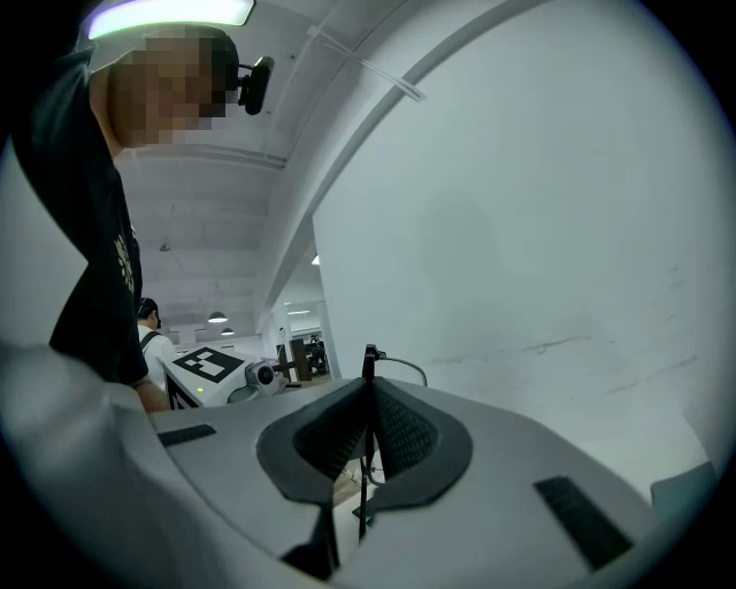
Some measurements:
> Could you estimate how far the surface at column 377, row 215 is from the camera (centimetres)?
Close to 71.2 cm.
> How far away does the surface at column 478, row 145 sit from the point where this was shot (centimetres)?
37.0 cm from the camera.
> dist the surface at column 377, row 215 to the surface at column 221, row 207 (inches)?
About 128.7 in apart.
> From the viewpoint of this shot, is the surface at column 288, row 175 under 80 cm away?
No.
